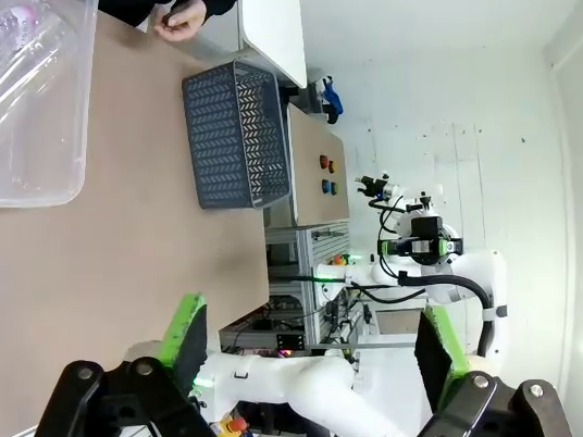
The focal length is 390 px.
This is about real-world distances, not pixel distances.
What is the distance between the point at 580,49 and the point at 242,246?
2.870m

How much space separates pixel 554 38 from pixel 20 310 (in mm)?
3584

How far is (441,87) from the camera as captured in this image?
2.956 metres

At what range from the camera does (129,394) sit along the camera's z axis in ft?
0.301

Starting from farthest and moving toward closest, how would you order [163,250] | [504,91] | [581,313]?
[504,91]
[581,313]
[163,250]

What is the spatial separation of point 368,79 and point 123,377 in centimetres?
337.4

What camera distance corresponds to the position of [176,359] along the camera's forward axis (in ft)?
0.360

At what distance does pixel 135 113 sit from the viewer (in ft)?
2.072

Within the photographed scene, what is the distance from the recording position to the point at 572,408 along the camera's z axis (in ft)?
7.867

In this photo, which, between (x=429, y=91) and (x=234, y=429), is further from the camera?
(x=429, y=91)

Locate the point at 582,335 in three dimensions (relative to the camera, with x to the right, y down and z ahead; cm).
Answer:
(226.4, 92.6, 239.0)

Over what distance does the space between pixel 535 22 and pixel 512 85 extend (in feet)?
1.903

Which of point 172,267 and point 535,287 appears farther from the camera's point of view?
point 535,287

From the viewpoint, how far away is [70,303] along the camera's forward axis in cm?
47.7

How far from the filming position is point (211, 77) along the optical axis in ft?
2.401

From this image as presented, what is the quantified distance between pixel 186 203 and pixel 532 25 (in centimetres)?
298.9

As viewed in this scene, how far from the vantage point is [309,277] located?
181.9 centimetres

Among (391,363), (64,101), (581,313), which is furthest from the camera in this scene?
(581,313)

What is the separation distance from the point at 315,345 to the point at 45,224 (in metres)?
1.563

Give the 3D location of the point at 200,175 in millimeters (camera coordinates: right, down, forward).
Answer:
(-184, -87, 782)

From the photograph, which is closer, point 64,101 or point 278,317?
point 64,101

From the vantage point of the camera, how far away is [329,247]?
2.124m

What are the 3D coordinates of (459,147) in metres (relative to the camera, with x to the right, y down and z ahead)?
(1.330, -0.559, 2.897)
